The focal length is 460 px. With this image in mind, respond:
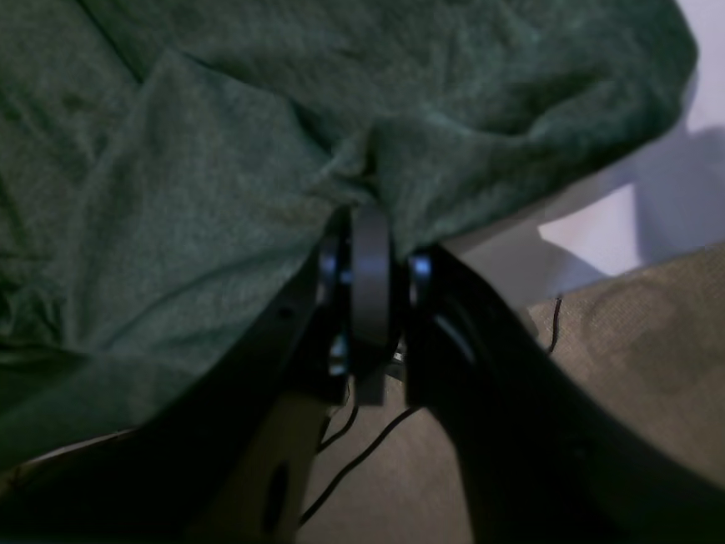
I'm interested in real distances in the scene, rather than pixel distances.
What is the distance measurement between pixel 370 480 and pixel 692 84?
1.28 metres

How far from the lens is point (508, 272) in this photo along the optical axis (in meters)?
0.14

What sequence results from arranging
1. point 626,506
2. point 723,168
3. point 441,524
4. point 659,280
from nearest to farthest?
1. point 626,506
2. point 723,168
3. point 659,280
4. point 441,524

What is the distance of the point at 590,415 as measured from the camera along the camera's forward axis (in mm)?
59

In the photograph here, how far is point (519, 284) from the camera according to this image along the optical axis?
0.443 ft

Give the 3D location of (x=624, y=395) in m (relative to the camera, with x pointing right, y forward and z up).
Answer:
(0.548, 0.923, -0.258)

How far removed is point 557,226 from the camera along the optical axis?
12.6 cm

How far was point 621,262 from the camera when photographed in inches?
4.85

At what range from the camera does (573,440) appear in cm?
5.5

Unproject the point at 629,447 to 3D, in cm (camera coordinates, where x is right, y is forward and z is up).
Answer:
(3.3, 5.4, -2.2)

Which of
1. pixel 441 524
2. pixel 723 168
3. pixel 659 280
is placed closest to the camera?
pixel 723 168

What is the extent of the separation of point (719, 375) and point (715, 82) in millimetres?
980

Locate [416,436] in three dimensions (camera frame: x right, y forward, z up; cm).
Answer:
(13.5, 111.6, -40.7)

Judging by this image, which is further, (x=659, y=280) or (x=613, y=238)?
(x=659, y=280)

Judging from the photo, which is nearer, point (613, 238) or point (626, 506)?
point (626, 506)

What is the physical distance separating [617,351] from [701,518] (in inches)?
38.78

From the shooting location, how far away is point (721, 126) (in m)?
0.10

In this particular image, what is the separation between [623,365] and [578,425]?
1.00 metres

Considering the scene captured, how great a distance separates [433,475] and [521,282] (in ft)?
3.72

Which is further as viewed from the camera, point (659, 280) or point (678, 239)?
point (659, 280)

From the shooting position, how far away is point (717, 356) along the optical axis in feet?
2.70

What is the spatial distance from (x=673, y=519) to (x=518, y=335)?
34mm

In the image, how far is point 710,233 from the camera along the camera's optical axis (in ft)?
0.37
